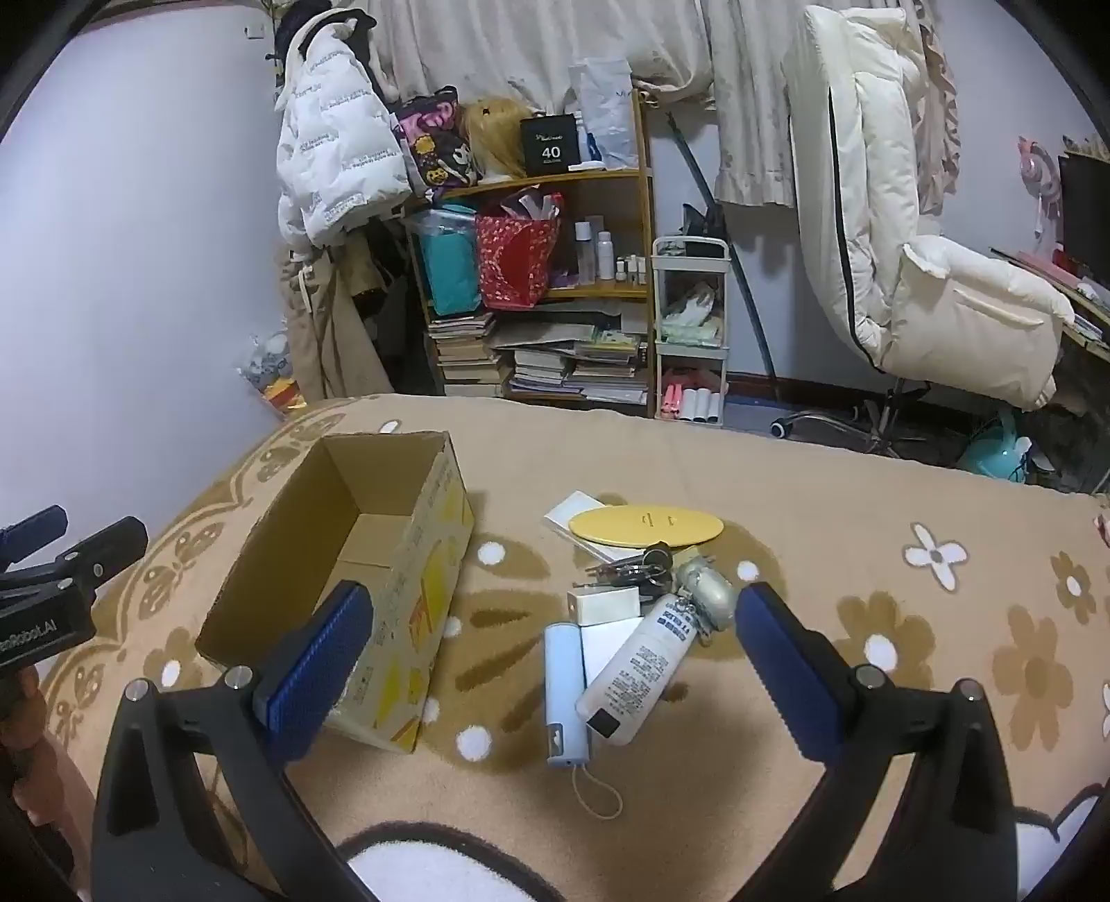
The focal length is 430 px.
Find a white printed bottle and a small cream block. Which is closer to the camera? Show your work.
White printed bottle: pixel (626, 690), depth ≈ 23.1 cm
Small cream block: pixel (595, 606), depth ≈ 30.6 cm
Depths: 23.1 < 30.6
Answer: white printed bottle
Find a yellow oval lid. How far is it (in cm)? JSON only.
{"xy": [618, 524], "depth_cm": 38.5}
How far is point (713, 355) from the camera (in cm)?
102.6
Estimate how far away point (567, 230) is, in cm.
106.1
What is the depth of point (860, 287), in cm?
54.7
